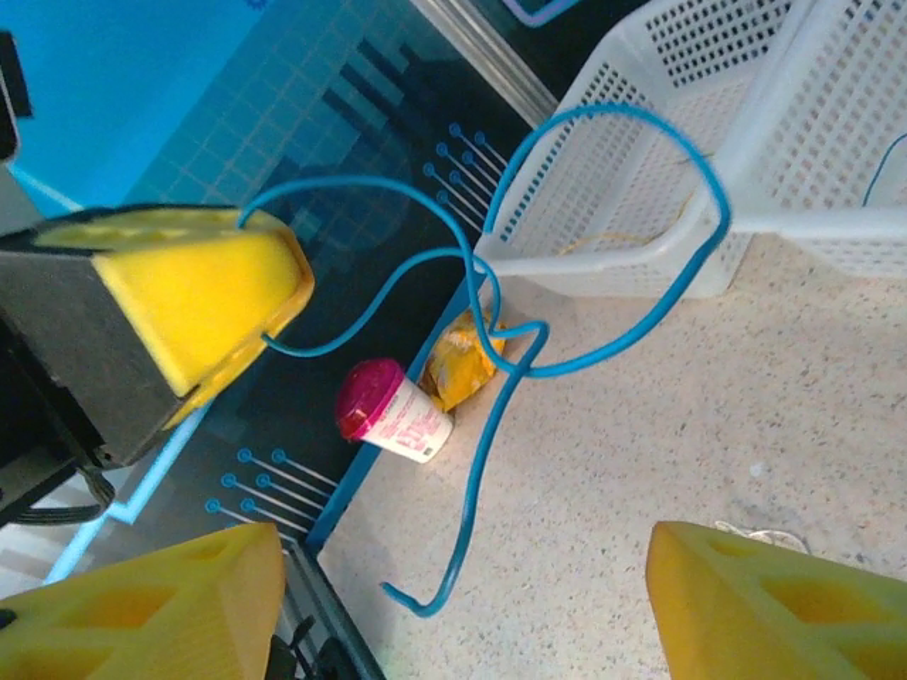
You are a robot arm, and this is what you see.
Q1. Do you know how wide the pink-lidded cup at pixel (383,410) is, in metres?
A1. The width across the pink-lidded cup at pixel (383,410) works out to 0.076 metres.

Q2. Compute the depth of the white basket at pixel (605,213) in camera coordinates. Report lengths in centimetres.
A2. Seen from the camera, the white basket at pixel (605,213) lies at a depth of 60.2 centimetres.

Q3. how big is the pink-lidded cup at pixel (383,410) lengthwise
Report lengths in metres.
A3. Measured end to end, the pink-lidded cup at pixel (383,410) is approximately 0.127 metres.

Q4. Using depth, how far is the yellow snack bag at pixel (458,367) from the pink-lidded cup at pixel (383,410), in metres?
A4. A string stretched from the yellow snack bag at pixel (458,367) to the pink-lidded cup at pixel (383,410) would measure 0.095 metres.

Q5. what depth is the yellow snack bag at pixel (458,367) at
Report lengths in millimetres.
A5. The depth of the yellow snack bag at pixel (458,367) is 599 millimetres.

